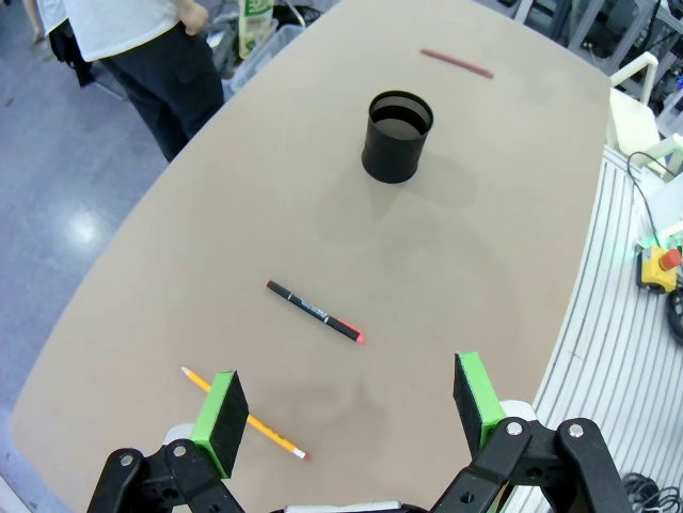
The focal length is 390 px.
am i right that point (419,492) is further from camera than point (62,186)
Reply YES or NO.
NO
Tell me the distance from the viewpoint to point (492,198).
52.9 cm
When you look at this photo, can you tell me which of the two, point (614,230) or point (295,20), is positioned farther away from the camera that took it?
point (295,20)
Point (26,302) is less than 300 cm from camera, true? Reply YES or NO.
YES
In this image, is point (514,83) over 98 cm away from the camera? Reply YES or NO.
NO
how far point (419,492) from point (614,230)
64.8 cm
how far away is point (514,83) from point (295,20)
170.0 cm
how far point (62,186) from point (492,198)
197.4 cm
